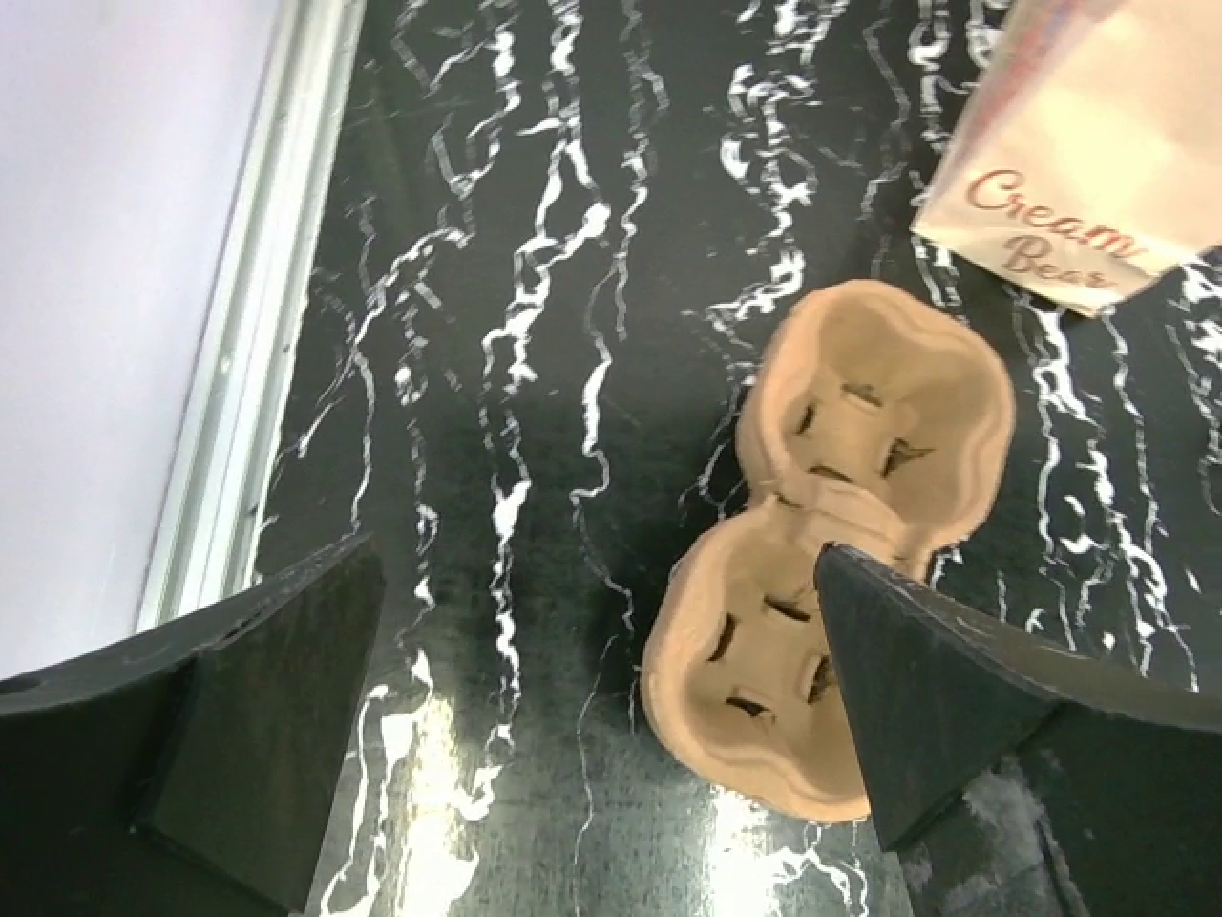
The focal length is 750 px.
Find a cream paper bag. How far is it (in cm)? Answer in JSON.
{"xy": [1075, 186], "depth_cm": 33.9}
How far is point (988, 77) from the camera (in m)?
0.42
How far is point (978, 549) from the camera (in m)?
0.37
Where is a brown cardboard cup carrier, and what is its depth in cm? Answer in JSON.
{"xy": [875, 425], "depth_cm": 33.9}
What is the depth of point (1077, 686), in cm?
7.9
